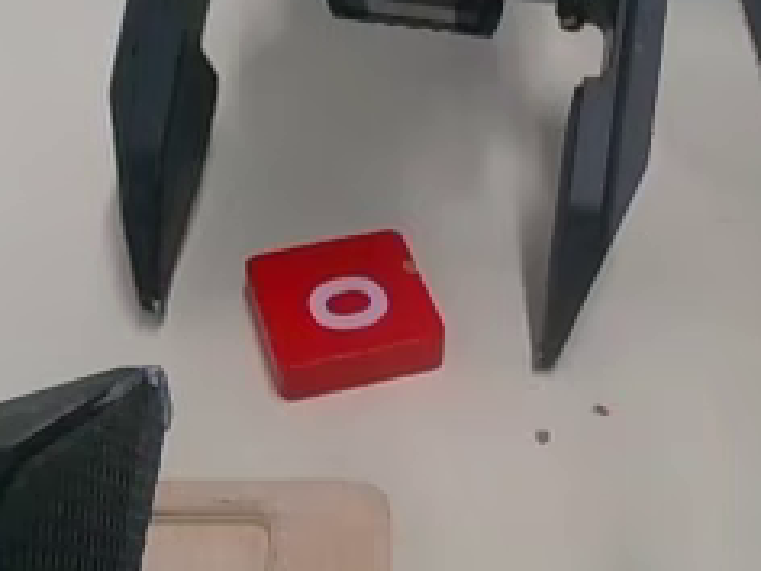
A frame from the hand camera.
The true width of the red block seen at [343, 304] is 1.2 inches.
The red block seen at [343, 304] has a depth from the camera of 9.1 inches.
